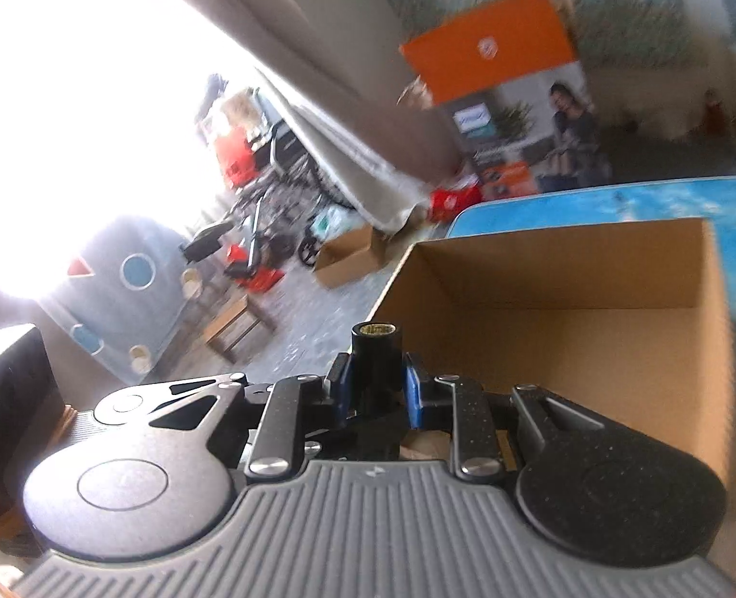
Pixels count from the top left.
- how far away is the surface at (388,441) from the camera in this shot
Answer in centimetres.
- 13.4 cm
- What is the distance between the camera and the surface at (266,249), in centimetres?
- 211.8 cm
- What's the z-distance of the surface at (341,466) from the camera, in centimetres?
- 6.0 cm
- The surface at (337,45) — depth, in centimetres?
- 108.3 cm
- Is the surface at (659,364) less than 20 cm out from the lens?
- no
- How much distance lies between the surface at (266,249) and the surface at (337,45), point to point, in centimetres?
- 131.2 cm
